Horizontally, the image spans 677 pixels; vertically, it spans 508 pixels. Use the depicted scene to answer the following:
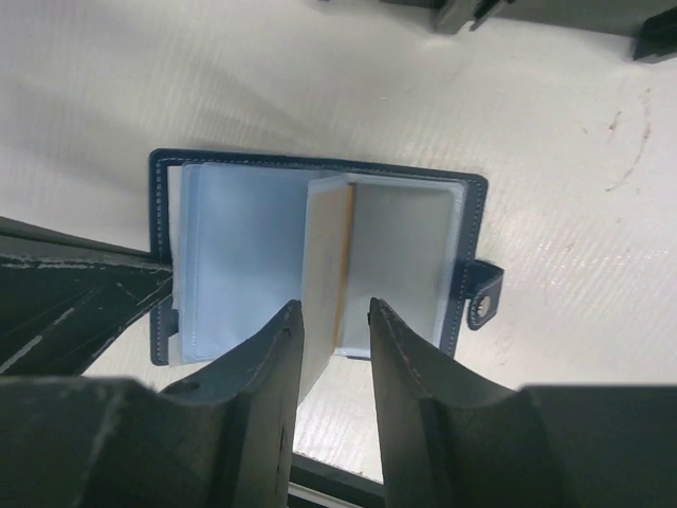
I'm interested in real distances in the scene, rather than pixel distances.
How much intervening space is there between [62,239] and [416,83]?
16.0cm

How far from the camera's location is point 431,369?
84 millimetres

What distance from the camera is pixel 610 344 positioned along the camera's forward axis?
226mm

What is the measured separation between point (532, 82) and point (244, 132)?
0.449 ft

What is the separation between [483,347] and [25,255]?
209mm

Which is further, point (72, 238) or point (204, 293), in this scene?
point (204, 293)

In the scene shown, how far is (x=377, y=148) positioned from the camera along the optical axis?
0.20m

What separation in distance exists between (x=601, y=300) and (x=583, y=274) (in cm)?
1.9

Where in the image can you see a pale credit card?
[328, 254]

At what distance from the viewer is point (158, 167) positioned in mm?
159

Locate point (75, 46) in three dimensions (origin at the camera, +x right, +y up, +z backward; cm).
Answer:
(-12.2, 9.8, -18.8)

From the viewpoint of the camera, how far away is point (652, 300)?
0.718ft

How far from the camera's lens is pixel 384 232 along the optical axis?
206mm

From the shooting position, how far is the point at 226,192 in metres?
0.17

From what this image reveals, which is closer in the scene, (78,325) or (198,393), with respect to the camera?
(198,393)

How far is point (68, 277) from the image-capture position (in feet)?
0.46

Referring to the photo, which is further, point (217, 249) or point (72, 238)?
point (217, 249)

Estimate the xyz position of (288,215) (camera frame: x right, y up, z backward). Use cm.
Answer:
(-2.3, 2.0, -18.8)
